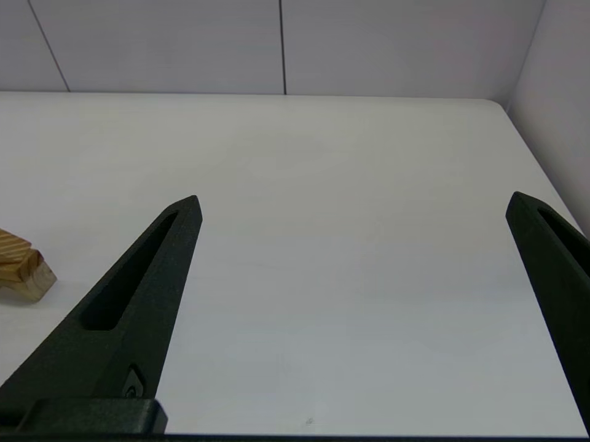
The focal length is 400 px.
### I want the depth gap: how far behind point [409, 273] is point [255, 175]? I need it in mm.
141 millimeters

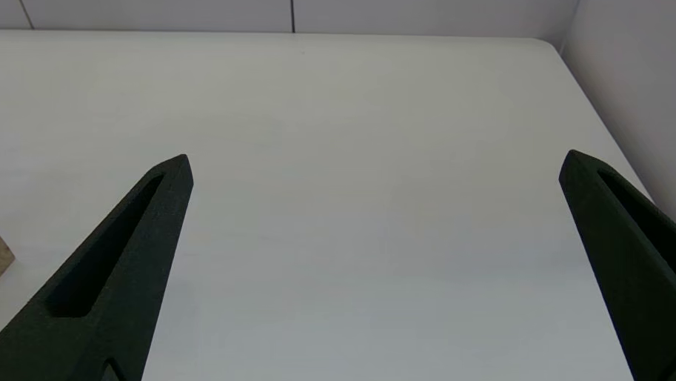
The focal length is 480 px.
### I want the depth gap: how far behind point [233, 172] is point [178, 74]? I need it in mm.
146 millimeters

